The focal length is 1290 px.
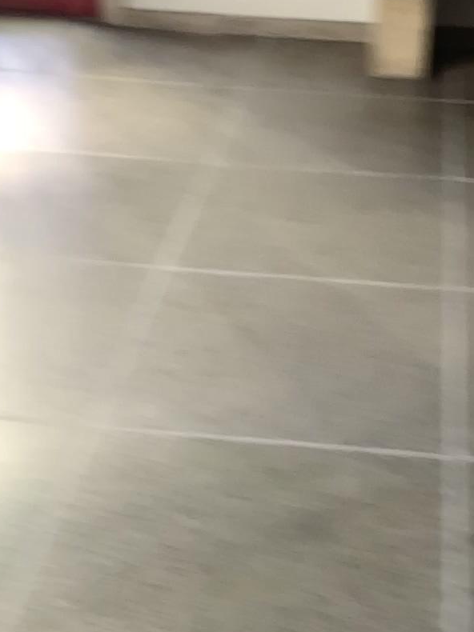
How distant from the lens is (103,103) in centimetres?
406

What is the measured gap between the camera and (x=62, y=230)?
126 inches

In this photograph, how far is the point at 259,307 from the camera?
288 centimetres

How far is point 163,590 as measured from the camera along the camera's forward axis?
206 centimetres

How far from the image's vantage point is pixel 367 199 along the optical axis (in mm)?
3409

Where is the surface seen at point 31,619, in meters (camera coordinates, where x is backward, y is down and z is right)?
(-2.00, 0.46, -0.31)

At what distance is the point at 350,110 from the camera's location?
4051mm

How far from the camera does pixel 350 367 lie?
8.71ft

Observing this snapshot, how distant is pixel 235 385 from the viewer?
2.60 meters

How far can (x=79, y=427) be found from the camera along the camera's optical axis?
8.08ft
